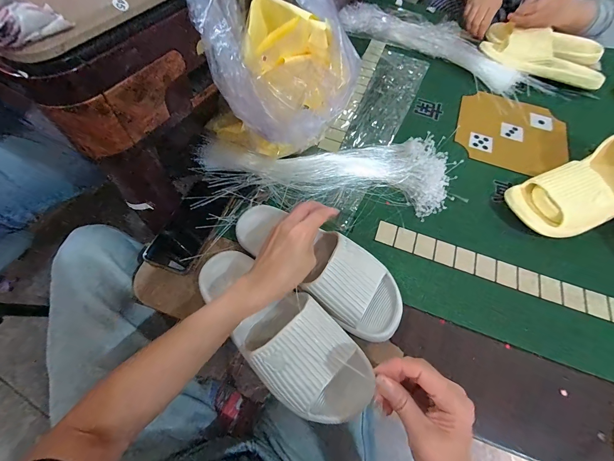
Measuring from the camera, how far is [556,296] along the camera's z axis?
16.49 inches

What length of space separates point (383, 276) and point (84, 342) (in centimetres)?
40.7

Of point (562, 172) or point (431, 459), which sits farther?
point (562, 172)

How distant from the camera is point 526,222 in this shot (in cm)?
47.2

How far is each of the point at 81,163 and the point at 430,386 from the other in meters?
0.572

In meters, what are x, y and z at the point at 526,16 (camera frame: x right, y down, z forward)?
(0.529, -0.515, 0.701)

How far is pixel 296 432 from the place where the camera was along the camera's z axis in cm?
43.2

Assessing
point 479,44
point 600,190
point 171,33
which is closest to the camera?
point 171,33

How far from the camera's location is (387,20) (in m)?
0.733

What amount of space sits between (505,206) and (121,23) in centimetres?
57.6

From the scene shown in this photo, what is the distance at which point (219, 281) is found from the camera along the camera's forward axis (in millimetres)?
394

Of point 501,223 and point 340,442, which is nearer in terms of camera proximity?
point 340,442

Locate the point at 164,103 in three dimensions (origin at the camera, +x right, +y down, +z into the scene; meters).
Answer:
(-0.168, -0.150, 0.345)

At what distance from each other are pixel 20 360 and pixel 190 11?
1.036m

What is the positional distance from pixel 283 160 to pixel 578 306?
0.487 metres

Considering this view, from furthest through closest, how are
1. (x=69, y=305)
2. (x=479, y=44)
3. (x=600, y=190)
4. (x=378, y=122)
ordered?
(x=479, y=44) > (x=378, y=122) > (x=600, y=190) > (x=69, y=305)

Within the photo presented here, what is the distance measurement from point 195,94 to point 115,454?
405mm

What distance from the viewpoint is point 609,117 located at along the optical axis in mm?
615

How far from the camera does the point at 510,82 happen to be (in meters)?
0.643

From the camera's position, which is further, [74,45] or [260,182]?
[260,182]

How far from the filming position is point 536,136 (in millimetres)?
586

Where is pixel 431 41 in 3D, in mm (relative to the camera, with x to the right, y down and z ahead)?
(295, -450, 693)

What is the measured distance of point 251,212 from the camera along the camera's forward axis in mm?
432
